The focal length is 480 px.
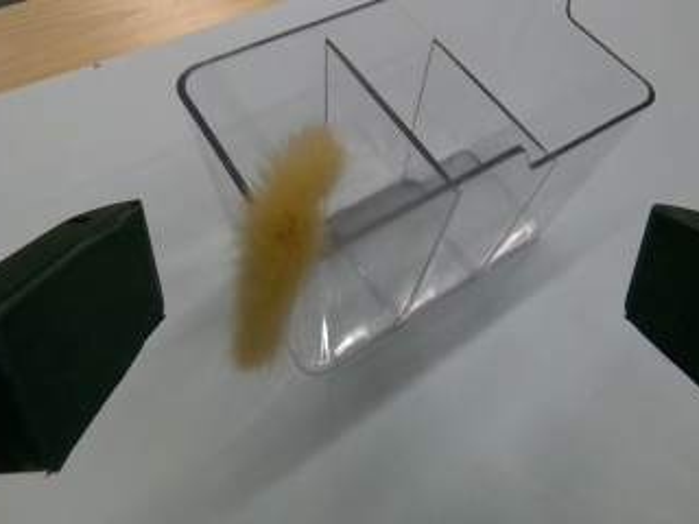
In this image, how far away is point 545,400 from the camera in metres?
0.18

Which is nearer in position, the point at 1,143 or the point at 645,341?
the point at 645,341

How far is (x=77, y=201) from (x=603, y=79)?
0.22 meters

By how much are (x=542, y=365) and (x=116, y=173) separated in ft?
0.68

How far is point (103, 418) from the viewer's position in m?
0.17

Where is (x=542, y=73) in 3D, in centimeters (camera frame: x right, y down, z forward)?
(7.2, -7.1, 17.4)

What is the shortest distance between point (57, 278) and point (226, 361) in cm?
12.6

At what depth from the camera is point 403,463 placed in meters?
0.17

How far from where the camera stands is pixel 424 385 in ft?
0.61

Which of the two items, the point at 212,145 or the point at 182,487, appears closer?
the point at 212,145

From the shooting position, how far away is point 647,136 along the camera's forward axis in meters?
0.25

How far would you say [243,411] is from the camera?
17.8 centimetres

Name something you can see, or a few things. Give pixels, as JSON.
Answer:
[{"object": "tan fuzzy strip", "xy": [280, 245]}]

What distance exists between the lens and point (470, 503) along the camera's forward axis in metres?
0.17

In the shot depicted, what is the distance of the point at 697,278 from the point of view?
7.5 centimetres

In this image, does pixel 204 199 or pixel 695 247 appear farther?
pixel 204 199

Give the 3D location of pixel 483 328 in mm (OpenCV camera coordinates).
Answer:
(56, 28, 197)

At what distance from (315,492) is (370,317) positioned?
6.4 cm
